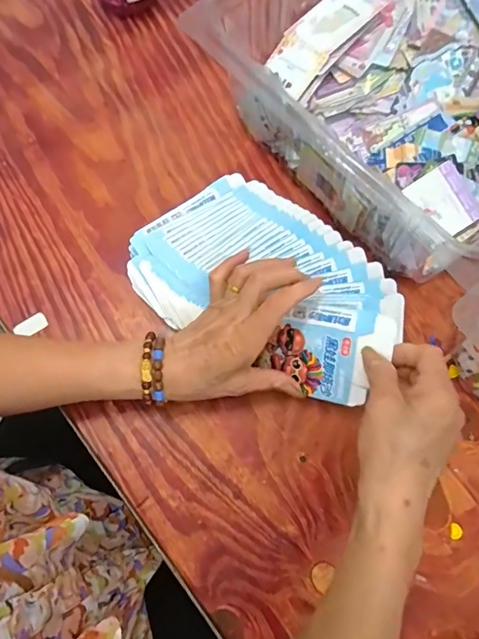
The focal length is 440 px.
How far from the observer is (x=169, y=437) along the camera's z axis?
40.7cm

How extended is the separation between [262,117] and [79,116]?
0.222 meters

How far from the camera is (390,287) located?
0.423 m

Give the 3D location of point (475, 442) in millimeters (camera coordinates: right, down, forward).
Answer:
(219, 114, 411)

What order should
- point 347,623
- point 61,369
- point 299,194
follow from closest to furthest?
point 347,623, point 61,369, point 299,194

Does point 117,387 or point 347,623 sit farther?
point 117,387

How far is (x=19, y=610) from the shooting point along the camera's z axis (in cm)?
24.5

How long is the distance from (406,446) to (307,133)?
0.863ft

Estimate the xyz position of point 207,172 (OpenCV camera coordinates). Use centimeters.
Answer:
(-3.6, -16.5, 49.4)

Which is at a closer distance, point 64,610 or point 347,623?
point 347,623

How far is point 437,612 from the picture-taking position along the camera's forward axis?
1.212ft

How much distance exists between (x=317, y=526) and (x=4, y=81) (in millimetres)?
593

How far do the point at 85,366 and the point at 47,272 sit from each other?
5.97 inches

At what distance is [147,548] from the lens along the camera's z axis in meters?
0.431

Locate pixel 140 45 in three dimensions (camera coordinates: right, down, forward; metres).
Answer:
(-0.121, -0.334, 0.541)

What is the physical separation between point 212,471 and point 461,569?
9.02 inches

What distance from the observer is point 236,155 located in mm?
502

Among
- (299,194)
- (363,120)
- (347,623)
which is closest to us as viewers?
(347,623)

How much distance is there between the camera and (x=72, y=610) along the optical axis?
0.296 metres

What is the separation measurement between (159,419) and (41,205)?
0.267m

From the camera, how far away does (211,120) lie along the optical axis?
1.686 feet

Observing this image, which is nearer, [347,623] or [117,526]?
[347,623]

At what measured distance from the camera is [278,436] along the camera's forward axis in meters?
0.410
